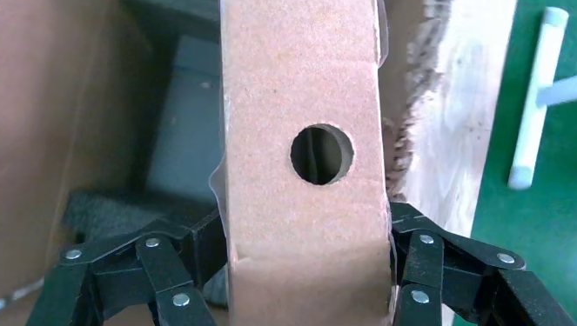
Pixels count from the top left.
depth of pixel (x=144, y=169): 48.4 cm.
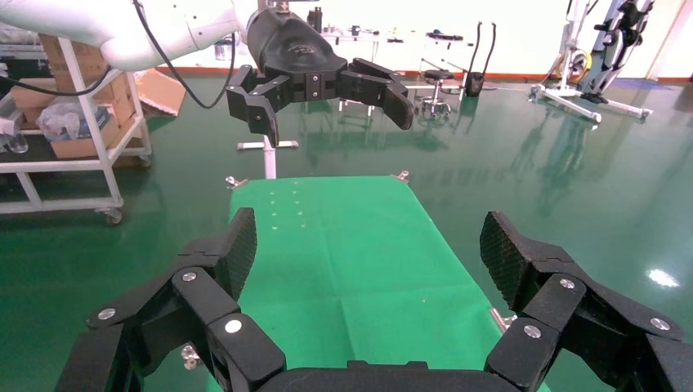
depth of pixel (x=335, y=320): 82.6 cm.
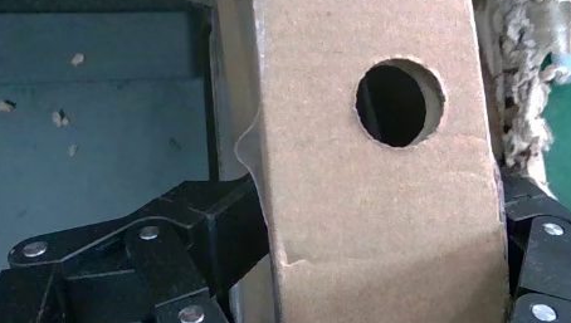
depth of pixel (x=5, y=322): 9.0 cm.
